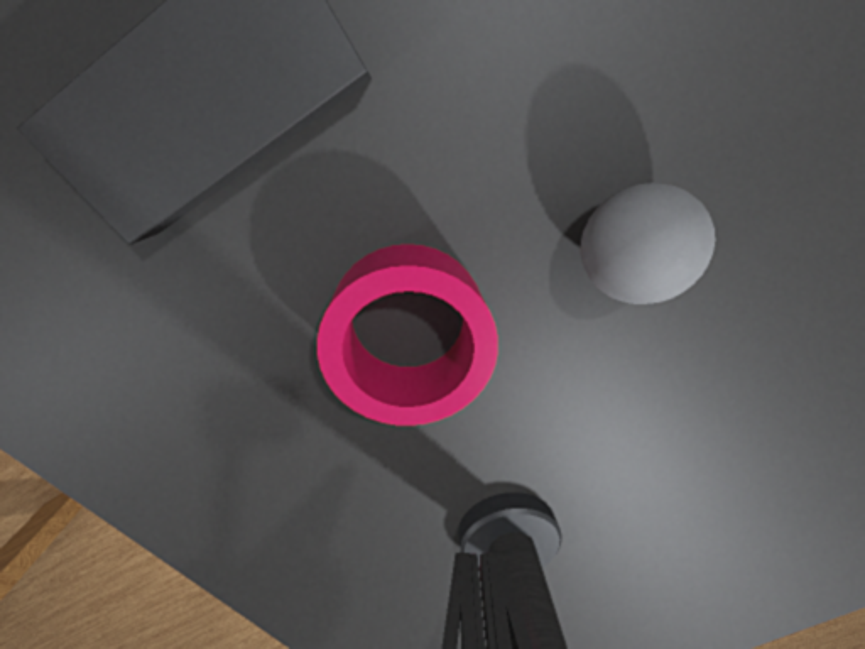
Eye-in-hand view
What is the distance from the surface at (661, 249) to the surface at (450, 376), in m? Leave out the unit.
0.138

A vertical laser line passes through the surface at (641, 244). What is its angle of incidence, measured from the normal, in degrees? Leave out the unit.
36

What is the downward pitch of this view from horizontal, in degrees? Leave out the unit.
65

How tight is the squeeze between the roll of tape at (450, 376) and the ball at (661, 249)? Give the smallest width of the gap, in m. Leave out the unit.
0.061

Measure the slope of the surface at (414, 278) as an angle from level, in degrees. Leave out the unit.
0

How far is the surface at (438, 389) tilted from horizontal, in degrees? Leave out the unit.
89

